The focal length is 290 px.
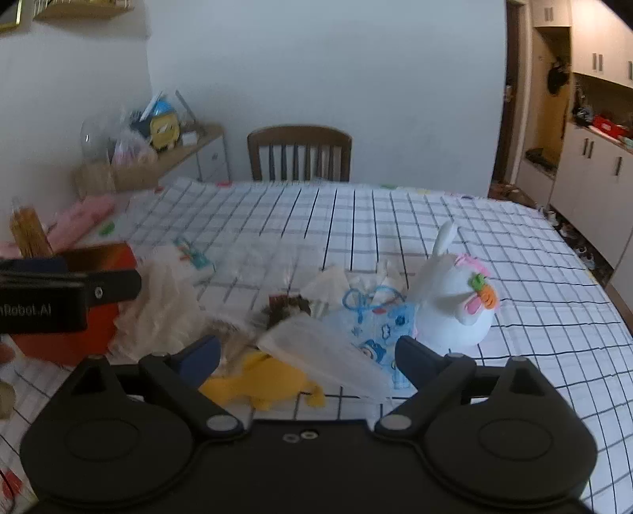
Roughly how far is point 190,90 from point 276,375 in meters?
1.327

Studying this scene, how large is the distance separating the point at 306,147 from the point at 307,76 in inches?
12.36

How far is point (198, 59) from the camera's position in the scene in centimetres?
97.9

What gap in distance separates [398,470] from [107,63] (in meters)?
1.330

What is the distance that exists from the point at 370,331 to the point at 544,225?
52.8 cm

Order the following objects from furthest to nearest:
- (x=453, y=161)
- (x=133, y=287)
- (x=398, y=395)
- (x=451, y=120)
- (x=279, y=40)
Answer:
(x=453, y=161) → (x=451, y=120) → (x=279, y=40) → (x=398, y=395) → (x=133, y=287)

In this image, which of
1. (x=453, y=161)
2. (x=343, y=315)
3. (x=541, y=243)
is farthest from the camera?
(x=453, y=161)

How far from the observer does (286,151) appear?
1.202 metres

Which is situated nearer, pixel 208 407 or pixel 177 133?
pixel 208 407

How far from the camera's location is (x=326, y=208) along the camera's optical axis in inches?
21.52

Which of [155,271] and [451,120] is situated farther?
[451,120]

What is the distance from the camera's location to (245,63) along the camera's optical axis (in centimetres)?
99.8

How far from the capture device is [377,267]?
40.2cm

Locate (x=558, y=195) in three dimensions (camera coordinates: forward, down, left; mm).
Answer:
(1790, -630, -2112)

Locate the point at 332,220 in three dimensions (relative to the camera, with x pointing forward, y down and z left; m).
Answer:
(0.510, -0.087, -0.038)

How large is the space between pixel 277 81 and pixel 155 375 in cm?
127.6

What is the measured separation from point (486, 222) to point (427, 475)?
1.899 feet

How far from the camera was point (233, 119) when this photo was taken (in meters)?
1.158

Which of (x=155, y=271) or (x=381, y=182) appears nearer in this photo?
(x=155, y=271)

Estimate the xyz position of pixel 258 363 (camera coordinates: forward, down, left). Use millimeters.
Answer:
(245, 82, 45)

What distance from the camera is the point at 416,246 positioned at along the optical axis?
44.2 centimetres

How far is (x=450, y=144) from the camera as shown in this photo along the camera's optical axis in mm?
1140

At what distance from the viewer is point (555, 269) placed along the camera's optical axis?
0.381 meters
